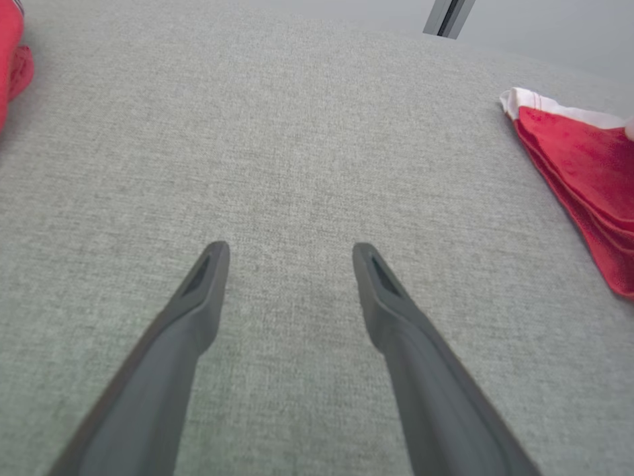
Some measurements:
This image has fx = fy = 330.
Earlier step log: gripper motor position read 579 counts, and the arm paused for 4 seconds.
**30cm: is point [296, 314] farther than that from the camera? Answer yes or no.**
No.

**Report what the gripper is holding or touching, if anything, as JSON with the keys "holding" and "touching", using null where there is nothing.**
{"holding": null, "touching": null}

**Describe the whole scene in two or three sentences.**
A two-fingered grey gripper points out over a flat surface covered in grey woven-looking material. A folded red cloth item with a white edge lies at the right, and part of another red item shows at the upper left edge. A bit of a metal post or rail is visible at the top.

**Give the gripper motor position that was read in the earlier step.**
579 counts

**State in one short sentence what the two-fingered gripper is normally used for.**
It is used for grasping and moving objects.

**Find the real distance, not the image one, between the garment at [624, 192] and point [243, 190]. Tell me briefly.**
A string stretched from the garment at [624, 192] to point [243, 190] would measure 19.5cm.

